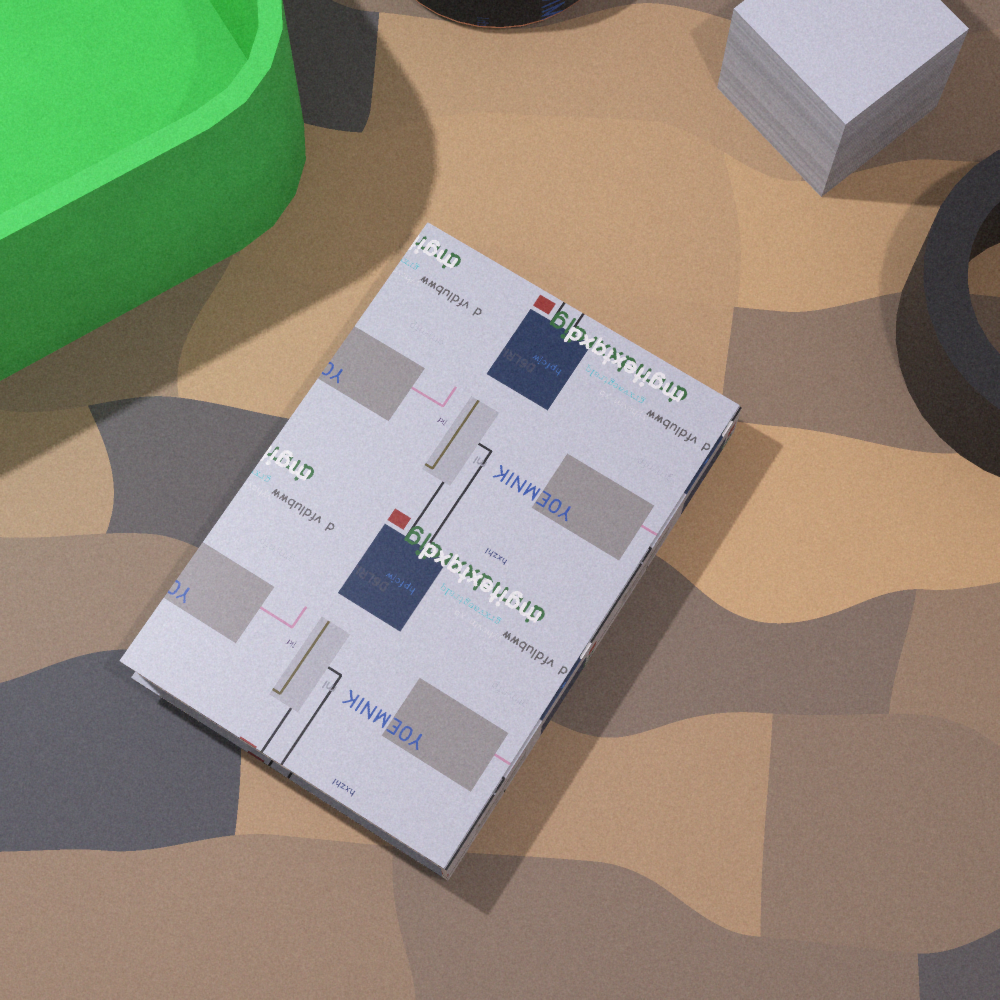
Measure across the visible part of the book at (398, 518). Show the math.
Real size ≈ 11.9 cm
Edges: (275, 440), (597, 645)
Apparent size = √((597 − 275)² + (645 − 440)²) = 382 px
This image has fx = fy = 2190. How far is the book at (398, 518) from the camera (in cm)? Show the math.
Depth = focal length × real size ÷ apparent size = 2190 × 11.9 ÷ 382 = 68.2 cm
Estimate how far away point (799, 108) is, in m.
0.70
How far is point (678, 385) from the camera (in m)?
0.69
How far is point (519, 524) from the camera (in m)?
0.67
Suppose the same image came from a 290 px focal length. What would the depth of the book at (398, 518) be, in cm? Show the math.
Depth = focal length × real size ÷ apparent size = 290 × 11.9 ÷ 382 = 9.0 cm
